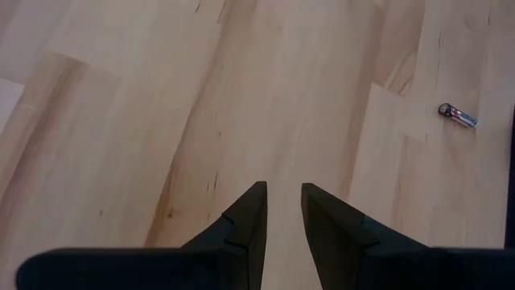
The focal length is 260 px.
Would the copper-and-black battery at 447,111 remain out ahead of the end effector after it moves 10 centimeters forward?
Yes.
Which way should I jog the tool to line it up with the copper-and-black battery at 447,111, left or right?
Right.
